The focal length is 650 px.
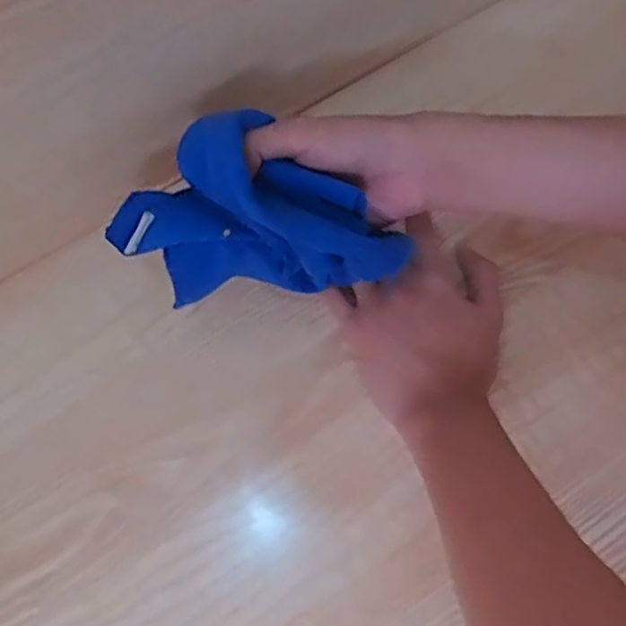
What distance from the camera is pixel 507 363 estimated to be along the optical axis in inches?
17.11

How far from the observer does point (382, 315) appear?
1.343 feet

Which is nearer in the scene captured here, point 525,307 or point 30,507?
point 30,507

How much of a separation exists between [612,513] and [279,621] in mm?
215

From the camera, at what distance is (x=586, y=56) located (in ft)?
1.64

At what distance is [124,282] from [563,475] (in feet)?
1.02

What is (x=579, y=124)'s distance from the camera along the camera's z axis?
35.0cm

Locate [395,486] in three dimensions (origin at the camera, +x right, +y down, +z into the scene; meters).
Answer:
(0.052, 0.110, 0.412)

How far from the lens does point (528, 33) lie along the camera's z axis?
1.638 feet

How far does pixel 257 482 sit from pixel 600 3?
1.432ft

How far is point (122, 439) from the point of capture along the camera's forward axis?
41.3cm

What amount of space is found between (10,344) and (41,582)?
0.15 meters

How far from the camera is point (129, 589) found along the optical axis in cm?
39.4

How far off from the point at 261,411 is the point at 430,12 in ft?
0.97

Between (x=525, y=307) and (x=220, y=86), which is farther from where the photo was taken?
(x=525, y=307)

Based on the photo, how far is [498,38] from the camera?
49.6 centimetres

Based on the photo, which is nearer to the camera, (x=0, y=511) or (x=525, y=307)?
(x=0, y=511)

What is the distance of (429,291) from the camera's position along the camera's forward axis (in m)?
0.41

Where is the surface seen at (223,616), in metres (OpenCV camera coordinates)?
(-0.054, 0.182, 0.391)

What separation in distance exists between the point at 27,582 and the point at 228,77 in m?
0.33

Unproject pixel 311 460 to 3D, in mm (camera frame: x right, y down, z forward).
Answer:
(-1, 95, 418)
